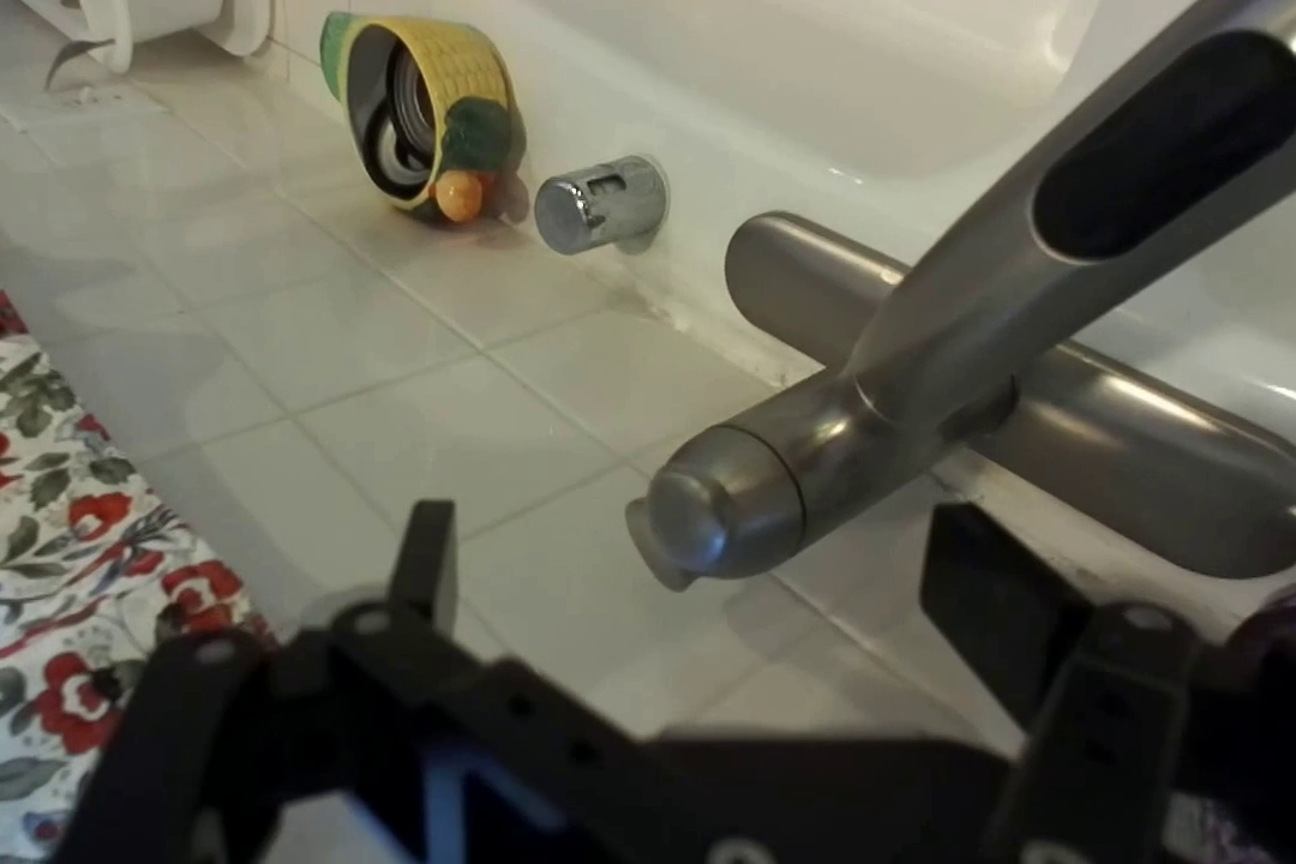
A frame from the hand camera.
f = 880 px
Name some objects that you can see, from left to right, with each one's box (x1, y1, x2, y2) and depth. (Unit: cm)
- yellow ceramic sponge holder: [320, 12, 512, 222]; 56.6 cm
- brushed metal faucet: [628, 0, 1296, 589]; 13.2 cm

